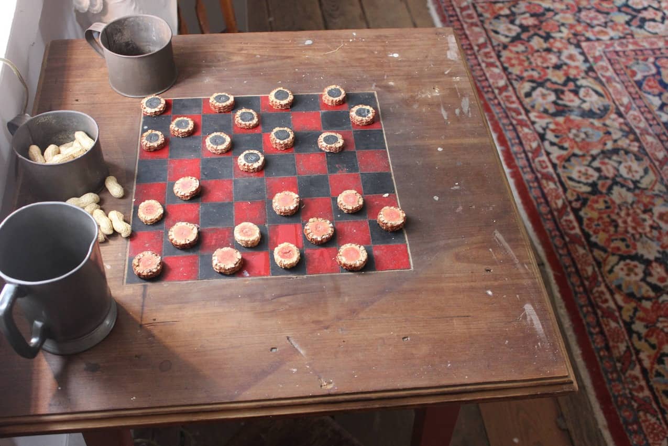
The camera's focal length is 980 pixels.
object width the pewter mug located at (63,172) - 11.6 cm
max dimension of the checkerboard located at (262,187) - 32.5 cm
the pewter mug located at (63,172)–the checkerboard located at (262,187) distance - 24.1 cm
